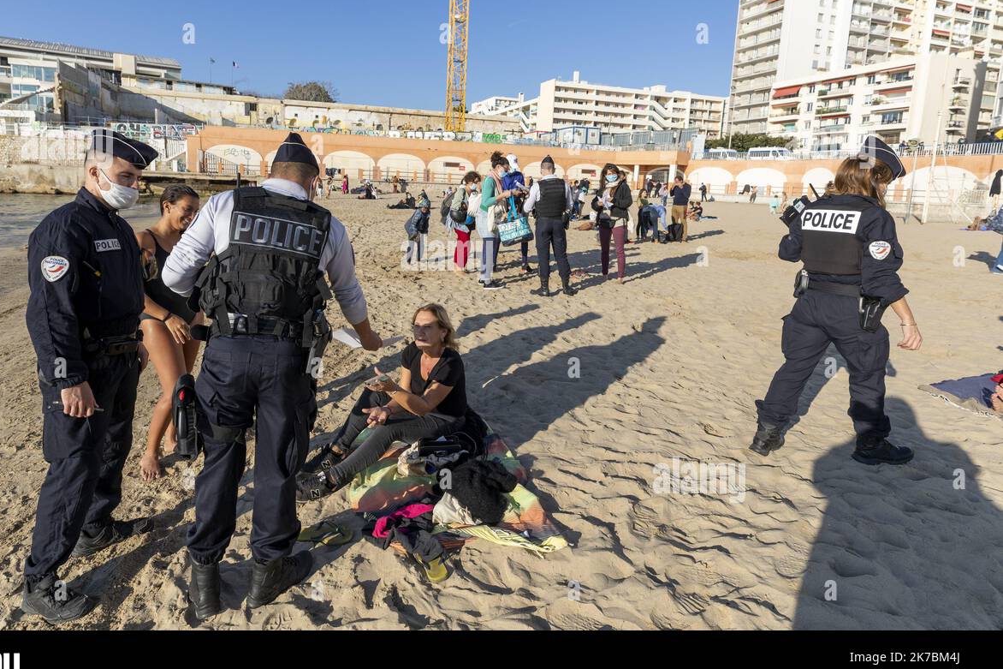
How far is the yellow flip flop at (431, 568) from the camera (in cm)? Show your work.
Edge pixels: (416, 568), (450, 568)
Physical size ≈ 16.6 cm
Size in the image = 450 − 416 = 34 px
Focal length ≈ 540 px
Distance from the camera = focal length × physical size / size in the image = 540 × 16.6 / 34 = 263.6 cm
